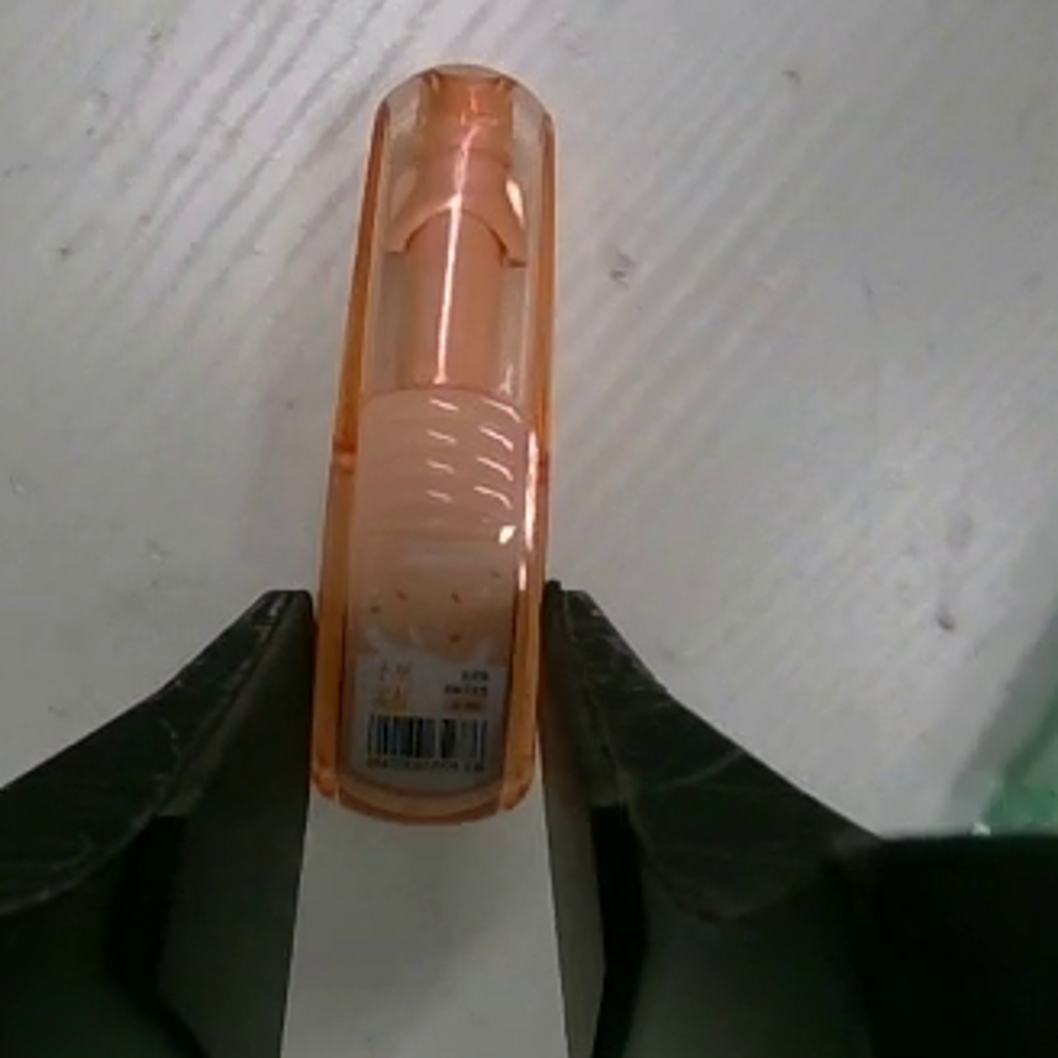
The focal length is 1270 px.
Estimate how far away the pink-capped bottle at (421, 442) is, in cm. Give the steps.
Actual span ≈ 2.4 cm
Endpoints: (338, 438), (547, 449)
Span in the image = √((547 - 338)² + (449 - 438)²) = 209 px
Depth = focal length × actual span / span in the image = 1270 × 2.4 / 209 = 14.6 cm
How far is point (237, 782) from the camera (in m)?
0.089
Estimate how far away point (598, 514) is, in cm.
16.2
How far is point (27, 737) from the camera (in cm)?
16.0
